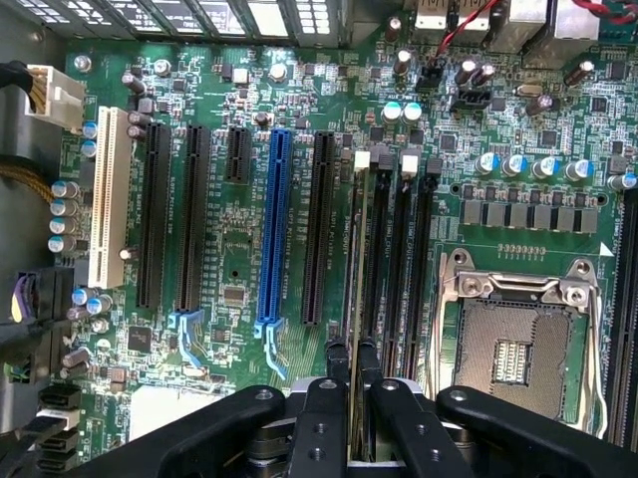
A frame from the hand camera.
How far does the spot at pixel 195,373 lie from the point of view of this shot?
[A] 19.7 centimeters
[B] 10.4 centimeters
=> [A] 19.7 centimeters
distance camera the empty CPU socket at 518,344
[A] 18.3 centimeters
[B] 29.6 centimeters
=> [A] 18.3 centimeters
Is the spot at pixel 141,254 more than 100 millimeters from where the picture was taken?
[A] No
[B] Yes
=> [B] Yes
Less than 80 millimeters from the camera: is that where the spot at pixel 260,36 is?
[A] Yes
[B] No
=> [B] No
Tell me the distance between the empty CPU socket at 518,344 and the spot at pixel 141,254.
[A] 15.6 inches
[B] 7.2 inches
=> [B] 7.2 inches
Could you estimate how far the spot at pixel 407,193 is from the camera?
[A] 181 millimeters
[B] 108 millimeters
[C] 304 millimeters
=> [A] 181 millimeters
